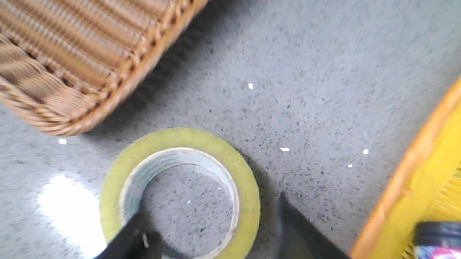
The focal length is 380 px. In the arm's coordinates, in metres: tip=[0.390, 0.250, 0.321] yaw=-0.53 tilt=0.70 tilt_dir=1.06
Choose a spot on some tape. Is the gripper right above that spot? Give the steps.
Tape: pixel (164, 149)
Spot straight below the gripper: (220, 256)
Error right in the image ≈ -0.037 m
Error up in the image ≈ 0.072 m
Image right, in the arm's axes = (cos(yaw), sin(yaw)) = (cos(-0.53), sin(-0.53)) = (0.863, -0.506)
Image up, in the arm's axes = (-sin(yaw), cos(yaw)) = (0.506, 0.863)
Move = error right × image right + error up × image up = -0.037 × (0.863, -0.506) + 0.072 × (0.506, 0.863) = (0.005, 0.081) m
Goal = tip + move = (0.390, 0.250) + (0.005, 0.081) = (0.395, 0.331) m
Length of the move = √(0.005² + 0.081²) = 0.081 m
Lined up (within 0.02 m)? 0.081 ≥ 0.02, so no
